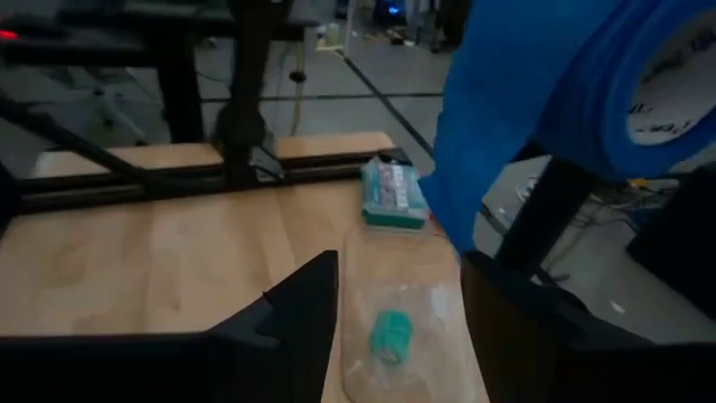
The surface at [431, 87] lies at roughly 3406 mm from the camera.
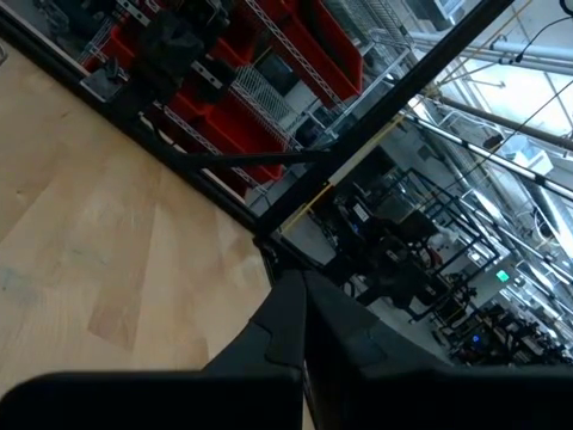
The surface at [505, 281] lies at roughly 4379 mm from the camera.
